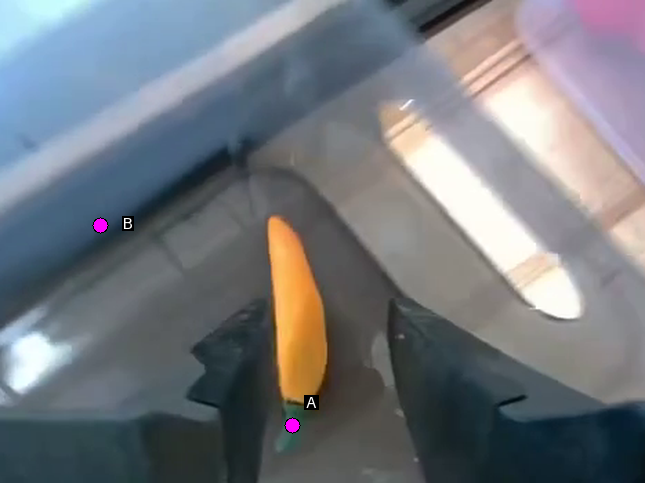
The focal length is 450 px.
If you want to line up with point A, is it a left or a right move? Left.
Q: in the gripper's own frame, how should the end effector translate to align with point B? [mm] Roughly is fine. Left: 72 mm / up: 12 mm.
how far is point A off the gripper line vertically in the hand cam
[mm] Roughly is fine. Down: 43 mm.
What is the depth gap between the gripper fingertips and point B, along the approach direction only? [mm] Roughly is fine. About 37 mm.
